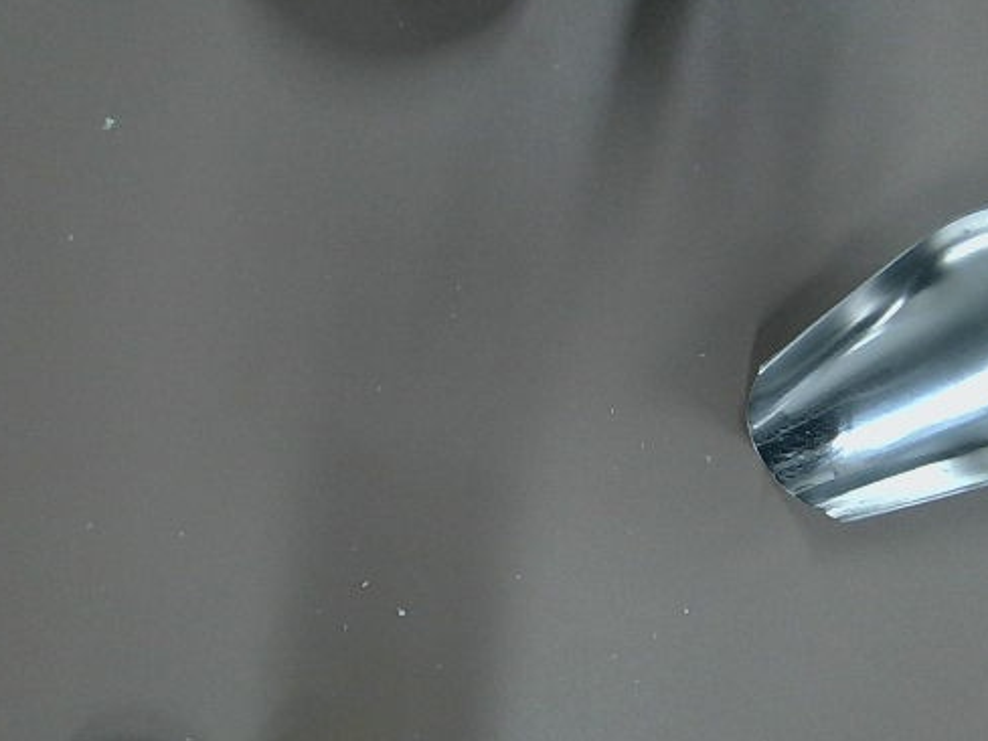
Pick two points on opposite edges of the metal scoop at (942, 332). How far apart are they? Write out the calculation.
Real size ≈ 9.5 cm
Endpoints: (918, 243), (985, 486)
Size in the image = √((985 - 918)² + (486 - 243)²) = 252 px
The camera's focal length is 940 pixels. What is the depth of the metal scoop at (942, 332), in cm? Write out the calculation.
Depth = focal length × real size / size in the image = 940 × 9.5 / 252 = 35.4 cm
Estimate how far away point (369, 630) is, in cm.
39.0
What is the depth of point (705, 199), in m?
0.381
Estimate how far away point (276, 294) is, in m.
0.396
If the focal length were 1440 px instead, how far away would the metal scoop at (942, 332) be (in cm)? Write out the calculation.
Depth = focal length × real size / size in the image = 1440 × 9.5 / 252 = 54.3 cm
